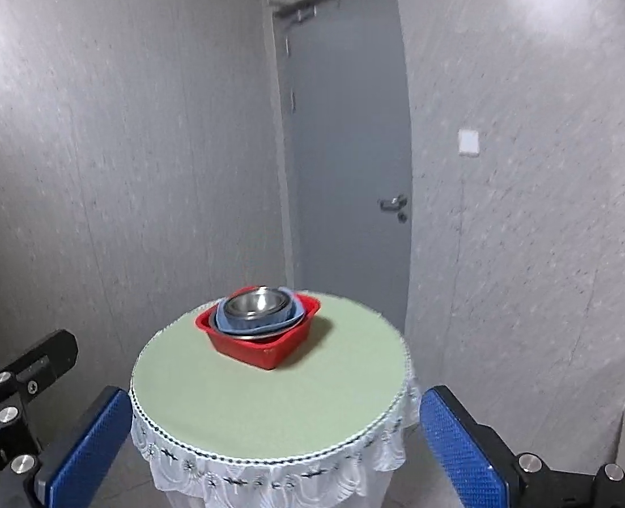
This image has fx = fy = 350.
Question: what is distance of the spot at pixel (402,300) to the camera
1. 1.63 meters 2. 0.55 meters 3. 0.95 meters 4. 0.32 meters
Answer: 1. 1.63 meters

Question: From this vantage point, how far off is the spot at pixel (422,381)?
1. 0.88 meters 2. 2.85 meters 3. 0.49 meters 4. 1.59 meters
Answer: 4. 1.59 meters

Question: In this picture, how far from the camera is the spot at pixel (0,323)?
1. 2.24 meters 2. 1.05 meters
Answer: 2. 1.05 meters

